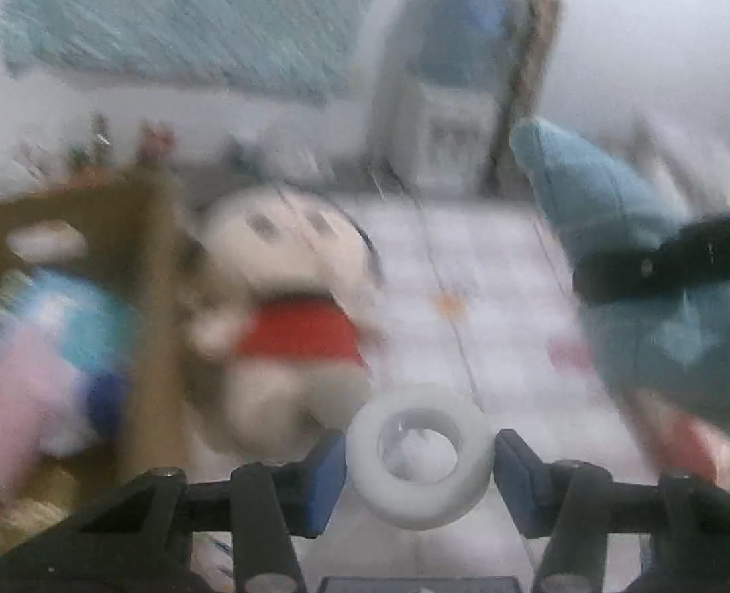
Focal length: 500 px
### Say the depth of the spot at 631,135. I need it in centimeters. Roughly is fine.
About 190 cm

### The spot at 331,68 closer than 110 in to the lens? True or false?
True

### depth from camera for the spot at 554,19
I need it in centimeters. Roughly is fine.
About 149 cm

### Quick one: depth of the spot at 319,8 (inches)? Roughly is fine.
About 59 in

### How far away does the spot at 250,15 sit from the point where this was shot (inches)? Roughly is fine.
About 57 in

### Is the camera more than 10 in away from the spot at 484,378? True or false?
True

